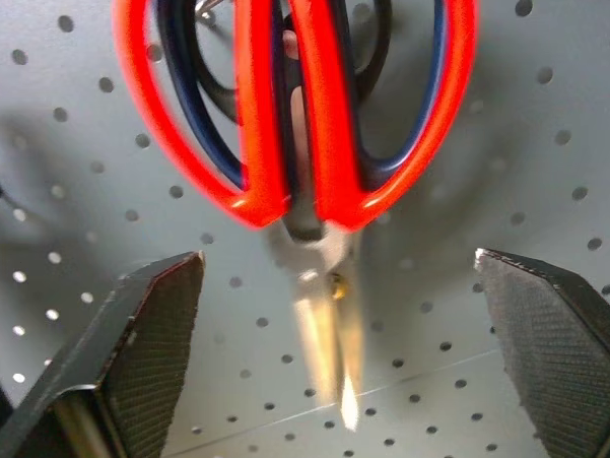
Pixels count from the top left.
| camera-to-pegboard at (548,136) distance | 15.1 cm |
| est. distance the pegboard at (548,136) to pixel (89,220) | 19.7 cm |
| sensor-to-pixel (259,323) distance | 19.9 cm |
